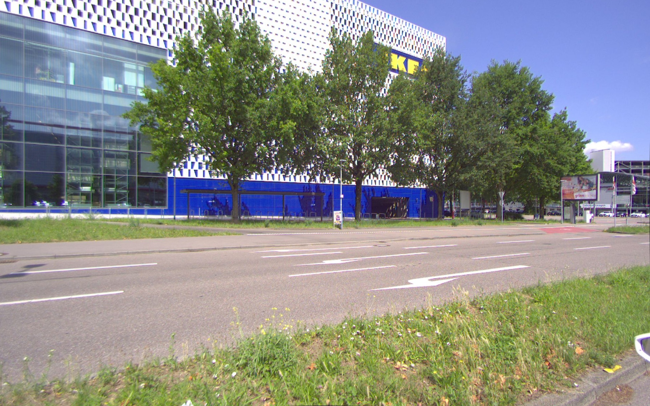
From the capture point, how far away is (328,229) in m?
21.3

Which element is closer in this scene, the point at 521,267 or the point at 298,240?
the point at 521,267

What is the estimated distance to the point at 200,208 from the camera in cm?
3483

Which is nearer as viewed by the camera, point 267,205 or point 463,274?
point 463,274

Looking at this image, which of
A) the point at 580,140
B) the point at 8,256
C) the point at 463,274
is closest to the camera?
the point at 463,274

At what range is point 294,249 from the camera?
41.8 ft

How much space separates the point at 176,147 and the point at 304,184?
2206 cm

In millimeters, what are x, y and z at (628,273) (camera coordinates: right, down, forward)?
(5516, 1205, 6098)

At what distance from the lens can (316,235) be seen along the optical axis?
17.2 m

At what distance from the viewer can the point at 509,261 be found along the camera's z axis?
9188mm

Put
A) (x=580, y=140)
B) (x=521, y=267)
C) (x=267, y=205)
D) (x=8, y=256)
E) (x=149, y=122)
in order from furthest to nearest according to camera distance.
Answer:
1. (x=580, y=140)
2. (x=267, y=205)
3. (x=149, y=122)
4. (x=8, y=256)
5. (x=521, y=267)

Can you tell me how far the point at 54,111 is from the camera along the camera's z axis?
28.3 metres

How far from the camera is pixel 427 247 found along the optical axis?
504 inches

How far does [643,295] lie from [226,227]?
1898 cm

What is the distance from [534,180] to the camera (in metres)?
40.9

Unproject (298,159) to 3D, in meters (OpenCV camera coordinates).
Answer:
(-2.36, -3.49, 26.58)

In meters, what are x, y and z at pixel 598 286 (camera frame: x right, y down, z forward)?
(4.24, 1.21, 5.23)

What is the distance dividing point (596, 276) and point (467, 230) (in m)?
16.7

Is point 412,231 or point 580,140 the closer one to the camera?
point 412,231

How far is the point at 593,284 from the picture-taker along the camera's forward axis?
214 inches

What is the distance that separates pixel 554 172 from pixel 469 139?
18.6 m

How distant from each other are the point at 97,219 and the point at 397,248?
17.3m

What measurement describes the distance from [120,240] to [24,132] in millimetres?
22264
